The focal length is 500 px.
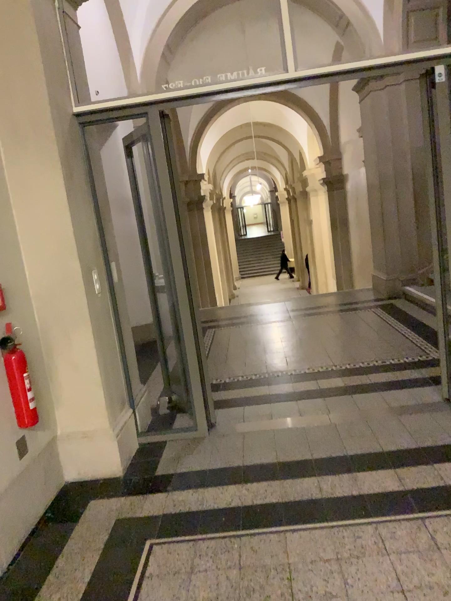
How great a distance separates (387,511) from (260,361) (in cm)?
268

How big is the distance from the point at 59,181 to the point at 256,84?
1295mm

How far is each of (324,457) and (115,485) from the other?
3.96 ft

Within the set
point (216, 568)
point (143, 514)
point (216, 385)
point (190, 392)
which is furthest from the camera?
point (216, 385)

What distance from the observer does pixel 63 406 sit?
2953 millimetres

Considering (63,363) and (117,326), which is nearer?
(63,363)

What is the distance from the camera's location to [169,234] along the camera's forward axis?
3.18 metres

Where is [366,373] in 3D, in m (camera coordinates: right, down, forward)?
(1.20, 0.67, 4.22)

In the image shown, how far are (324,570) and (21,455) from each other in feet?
5.06

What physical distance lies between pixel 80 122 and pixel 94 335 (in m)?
1.28

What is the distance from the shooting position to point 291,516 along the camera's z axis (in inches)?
92.7

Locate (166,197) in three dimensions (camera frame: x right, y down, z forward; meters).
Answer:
(-0.36, -0.61, 3.14)

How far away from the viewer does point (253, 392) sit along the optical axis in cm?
409

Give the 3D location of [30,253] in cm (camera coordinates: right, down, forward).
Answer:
(-109, -23, 281)

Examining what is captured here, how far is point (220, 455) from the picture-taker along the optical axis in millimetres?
3055

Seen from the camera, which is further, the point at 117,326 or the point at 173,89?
the point at 117,326

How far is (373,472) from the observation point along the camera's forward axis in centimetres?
264

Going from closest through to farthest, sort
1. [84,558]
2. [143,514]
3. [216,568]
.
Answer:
[216,568]
[84,558]
[143,514]

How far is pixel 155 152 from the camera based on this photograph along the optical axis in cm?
316

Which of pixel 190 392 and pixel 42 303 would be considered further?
pixel 190 392

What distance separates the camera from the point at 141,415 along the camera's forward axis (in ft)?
11.4

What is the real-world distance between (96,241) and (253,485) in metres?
1.70

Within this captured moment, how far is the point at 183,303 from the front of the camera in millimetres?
3486
